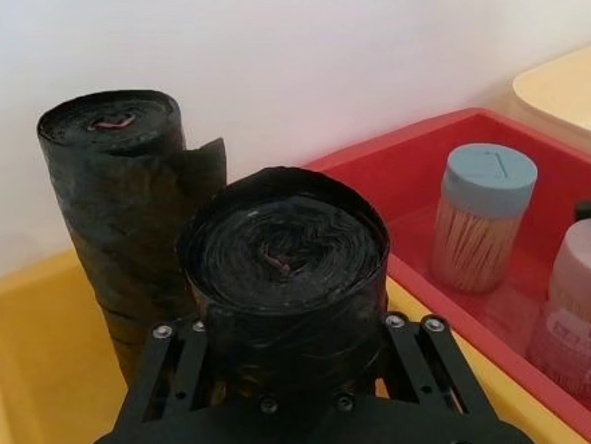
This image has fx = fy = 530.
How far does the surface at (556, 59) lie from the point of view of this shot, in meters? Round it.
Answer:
0.44 m
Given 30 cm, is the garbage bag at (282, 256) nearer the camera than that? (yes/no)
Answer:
Yes
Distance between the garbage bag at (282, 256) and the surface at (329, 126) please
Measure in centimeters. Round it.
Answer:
25 cm
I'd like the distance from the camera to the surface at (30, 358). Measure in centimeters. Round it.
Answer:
26 cm
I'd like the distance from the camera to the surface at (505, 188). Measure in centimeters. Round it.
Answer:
28 cm
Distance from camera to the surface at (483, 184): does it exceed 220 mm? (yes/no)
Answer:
Yes
